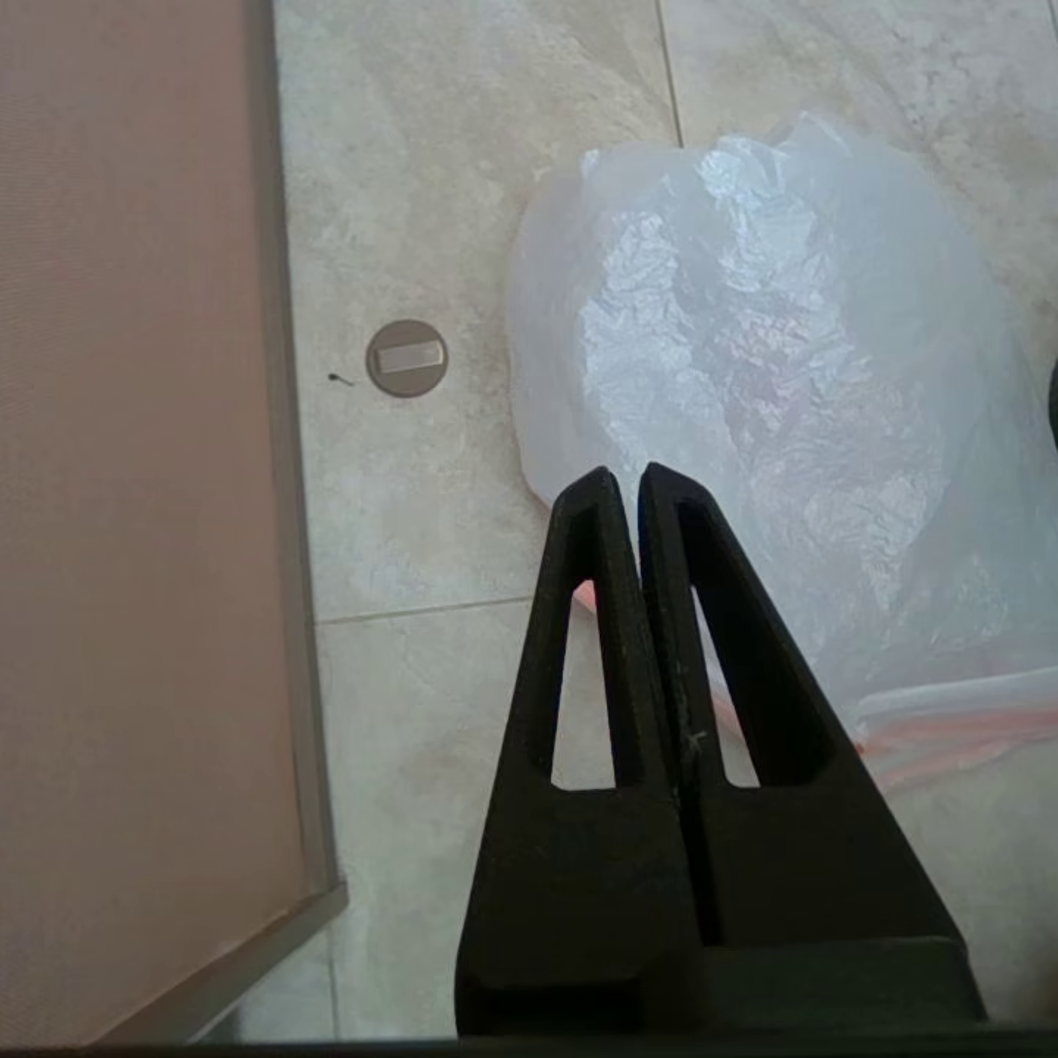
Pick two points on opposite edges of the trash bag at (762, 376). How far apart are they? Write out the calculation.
Real size ≈ 41.6 cm
Opposite edges: (688, 150), (896, 784)
Size in the image = √((896 - 688)² + (784 - 150)²) = 667 px
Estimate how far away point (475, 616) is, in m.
0.658
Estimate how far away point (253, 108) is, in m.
0.672
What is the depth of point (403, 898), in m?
0.619
